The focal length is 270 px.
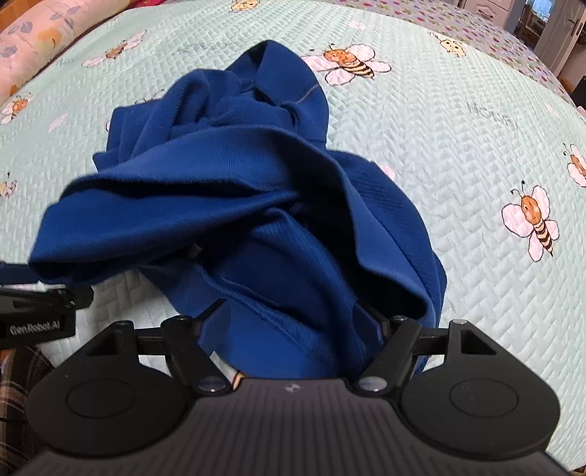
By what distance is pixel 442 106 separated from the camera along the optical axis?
13.98 inches

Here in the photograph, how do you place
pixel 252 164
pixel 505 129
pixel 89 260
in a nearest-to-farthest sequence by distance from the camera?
pixel 89 260, pixel 252 164, pixel 505 129

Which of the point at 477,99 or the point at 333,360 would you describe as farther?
the point at 477,99

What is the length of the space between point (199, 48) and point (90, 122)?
0.855ft

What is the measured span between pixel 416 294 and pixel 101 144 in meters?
0.431

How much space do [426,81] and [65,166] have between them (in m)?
0.620

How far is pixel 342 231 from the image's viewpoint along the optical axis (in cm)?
18.4

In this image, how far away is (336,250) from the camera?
0.188 metres

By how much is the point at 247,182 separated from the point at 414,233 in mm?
129

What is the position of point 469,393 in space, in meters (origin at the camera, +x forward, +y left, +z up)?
(0.046, -0.041, -0.036)

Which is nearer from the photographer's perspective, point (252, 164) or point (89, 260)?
point (89, 260)

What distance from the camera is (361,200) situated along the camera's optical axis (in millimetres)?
168

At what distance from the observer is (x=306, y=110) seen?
0.846 feet

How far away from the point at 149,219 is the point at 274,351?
127mm

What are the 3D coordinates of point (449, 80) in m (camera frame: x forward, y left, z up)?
(0.400, -0.304, 0.311)

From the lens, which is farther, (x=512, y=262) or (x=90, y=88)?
(x=90, y=88)

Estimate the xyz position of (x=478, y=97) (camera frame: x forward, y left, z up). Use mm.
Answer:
(385, -360, 278)

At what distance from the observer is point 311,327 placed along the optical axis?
19.9 centimetres

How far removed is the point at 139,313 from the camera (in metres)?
0.207

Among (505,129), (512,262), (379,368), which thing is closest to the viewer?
(379,368)

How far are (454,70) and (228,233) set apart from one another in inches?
22.79

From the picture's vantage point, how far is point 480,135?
33.1 centimetres

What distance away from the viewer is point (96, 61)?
434 millimetres
